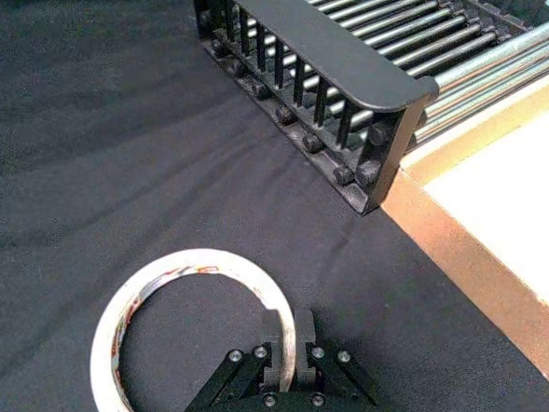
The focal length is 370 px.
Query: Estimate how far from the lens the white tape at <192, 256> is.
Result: Roughly 0.19 metres.
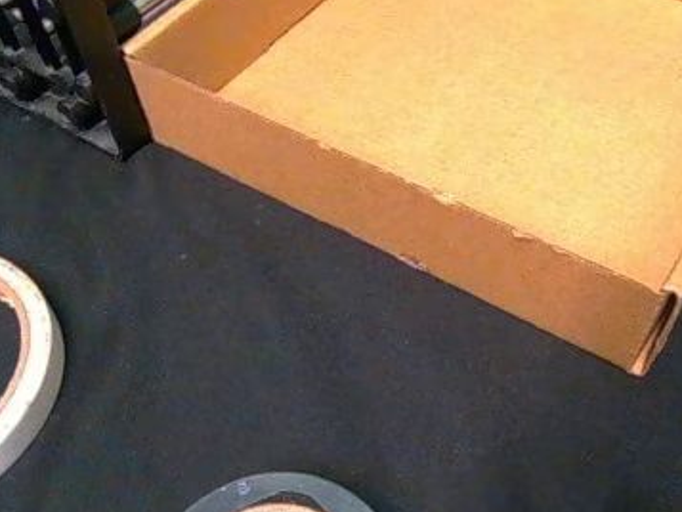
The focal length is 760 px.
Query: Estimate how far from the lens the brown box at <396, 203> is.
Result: Roughly 0.23 metres.
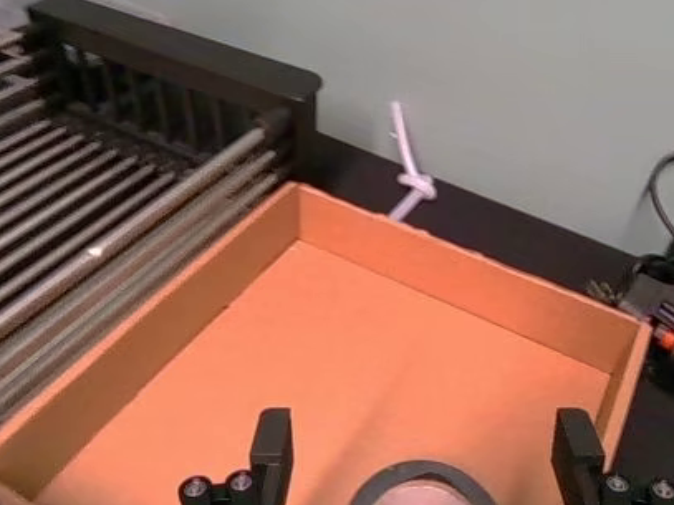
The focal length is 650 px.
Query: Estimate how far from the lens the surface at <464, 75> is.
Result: Roughly 0.39 metres.
